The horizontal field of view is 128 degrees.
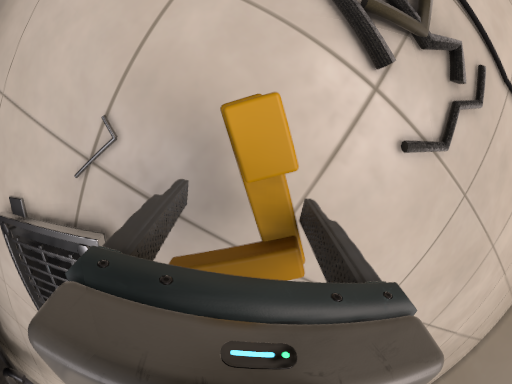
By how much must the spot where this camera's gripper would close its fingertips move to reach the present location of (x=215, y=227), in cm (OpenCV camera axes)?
(-5.2, 4.5, 13.2)

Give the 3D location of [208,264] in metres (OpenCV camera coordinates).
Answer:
(-0.042, 0.064, 0.192)

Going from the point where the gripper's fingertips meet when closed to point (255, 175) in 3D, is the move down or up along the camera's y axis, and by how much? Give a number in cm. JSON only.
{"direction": "up", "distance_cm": 1.9}

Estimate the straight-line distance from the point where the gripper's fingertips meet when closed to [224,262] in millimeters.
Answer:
58

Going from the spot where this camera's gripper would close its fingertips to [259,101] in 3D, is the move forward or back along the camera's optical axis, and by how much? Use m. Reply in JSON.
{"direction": "back", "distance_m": 0.084}

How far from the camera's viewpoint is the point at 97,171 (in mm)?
303

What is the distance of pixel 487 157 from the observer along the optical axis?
31.8 centimetres

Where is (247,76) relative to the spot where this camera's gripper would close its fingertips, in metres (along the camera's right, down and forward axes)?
(-0.002, -0.159, 0.064)

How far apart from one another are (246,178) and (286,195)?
0.182ft

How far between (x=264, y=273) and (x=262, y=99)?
140 millimetres

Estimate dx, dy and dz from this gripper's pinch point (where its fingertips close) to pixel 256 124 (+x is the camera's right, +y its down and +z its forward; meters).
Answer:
(0.010, -0.048, -0.080)

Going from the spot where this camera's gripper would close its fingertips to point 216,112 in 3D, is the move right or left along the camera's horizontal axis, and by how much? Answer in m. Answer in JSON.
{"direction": "left", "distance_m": 0.043}

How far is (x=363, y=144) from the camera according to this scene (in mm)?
307

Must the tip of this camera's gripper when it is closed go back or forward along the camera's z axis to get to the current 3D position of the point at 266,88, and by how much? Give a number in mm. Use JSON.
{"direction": "forward", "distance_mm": 71}

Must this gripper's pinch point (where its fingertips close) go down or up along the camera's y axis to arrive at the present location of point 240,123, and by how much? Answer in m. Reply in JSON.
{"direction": "up", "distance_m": 0.048}

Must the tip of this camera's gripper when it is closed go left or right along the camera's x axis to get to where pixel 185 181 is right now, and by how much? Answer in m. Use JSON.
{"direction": "left", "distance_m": 0.052}

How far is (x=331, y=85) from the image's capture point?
0.914ft

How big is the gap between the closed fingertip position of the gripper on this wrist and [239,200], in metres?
0.121

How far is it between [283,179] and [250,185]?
0.027 metres

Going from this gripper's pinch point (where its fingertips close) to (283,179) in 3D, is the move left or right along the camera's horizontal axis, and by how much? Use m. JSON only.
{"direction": "right", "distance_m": 0.031}
